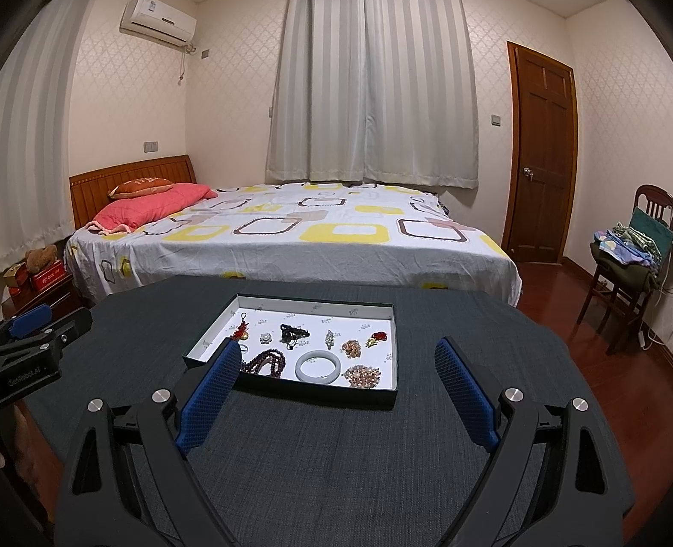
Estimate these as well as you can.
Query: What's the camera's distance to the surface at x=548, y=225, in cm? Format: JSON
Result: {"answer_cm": 182.6}
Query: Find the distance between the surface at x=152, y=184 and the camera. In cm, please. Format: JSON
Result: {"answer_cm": 129.4}
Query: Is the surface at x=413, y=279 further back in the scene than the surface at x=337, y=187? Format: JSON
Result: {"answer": false}
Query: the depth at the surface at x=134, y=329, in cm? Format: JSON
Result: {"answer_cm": 45.9}
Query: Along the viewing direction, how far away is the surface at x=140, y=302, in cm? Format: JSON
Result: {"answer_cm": 57.2}
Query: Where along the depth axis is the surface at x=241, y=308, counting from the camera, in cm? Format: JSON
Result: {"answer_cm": 54.6}
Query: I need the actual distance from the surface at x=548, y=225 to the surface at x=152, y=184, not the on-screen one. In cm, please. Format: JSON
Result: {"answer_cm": 317.7}
